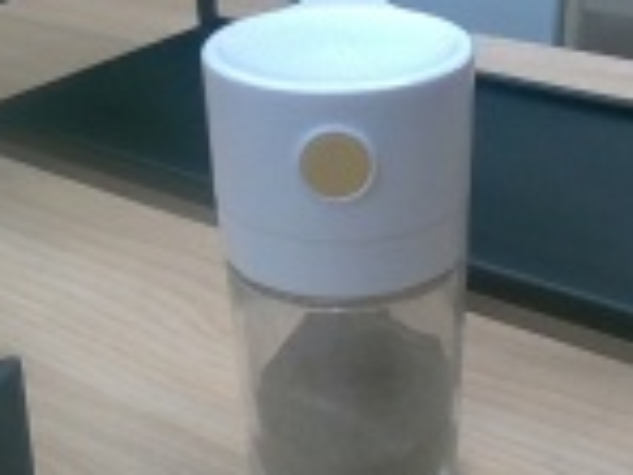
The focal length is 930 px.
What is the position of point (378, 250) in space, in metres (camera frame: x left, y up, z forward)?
(-0.015, -0.003, 0.222)

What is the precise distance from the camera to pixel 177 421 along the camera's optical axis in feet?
1.064

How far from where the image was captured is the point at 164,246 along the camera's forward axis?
43.8cm

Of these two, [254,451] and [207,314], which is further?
[207,314]

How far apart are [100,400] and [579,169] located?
0.270 m

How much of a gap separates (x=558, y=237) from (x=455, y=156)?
8.12 inches

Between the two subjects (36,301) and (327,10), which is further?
(36,301)

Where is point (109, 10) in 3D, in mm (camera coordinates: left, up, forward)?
(176, 192, 835)

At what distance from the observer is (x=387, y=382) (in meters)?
0.244

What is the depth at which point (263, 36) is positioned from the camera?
23.2 centimetres

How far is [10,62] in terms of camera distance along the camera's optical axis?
71.1 centimetres

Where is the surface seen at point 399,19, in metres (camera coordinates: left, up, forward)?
(-0.021, 0.054, 0.238)

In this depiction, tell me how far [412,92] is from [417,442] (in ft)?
0.342

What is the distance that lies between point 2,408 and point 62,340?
29.5 cm

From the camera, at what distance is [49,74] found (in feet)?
2.234

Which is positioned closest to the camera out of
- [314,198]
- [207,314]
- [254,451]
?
[314,198]

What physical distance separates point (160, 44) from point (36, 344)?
354 mm

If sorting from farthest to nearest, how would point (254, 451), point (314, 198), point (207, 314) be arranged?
point (207, 314) → point (254, 451) → point (314, 198)

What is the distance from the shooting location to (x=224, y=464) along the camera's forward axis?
30.1 cm

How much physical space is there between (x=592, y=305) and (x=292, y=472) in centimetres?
15.0

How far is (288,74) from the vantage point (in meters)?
0.211

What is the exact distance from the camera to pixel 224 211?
236mm

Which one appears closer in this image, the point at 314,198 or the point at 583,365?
the point at 314,198
